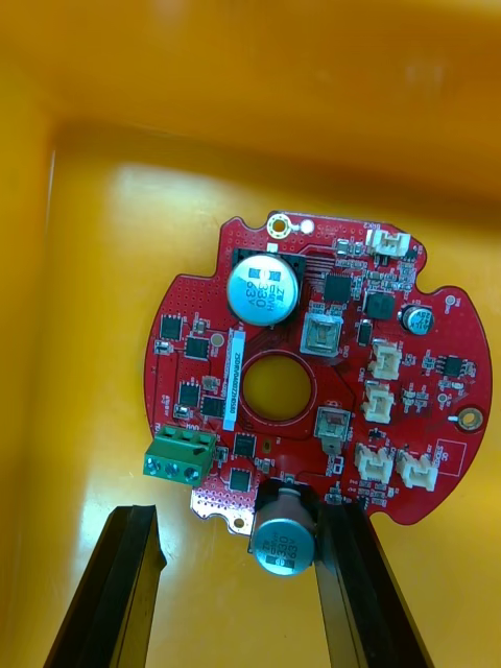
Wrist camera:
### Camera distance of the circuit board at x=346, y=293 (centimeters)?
10.4

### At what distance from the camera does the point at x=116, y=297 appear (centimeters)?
11.4

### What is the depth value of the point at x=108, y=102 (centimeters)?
9.8

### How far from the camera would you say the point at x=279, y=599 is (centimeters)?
12.9

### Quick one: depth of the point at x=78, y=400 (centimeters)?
11.8

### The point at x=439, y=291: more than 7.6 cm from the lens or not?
yes

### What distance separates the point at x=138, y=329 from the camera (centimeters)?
11.5

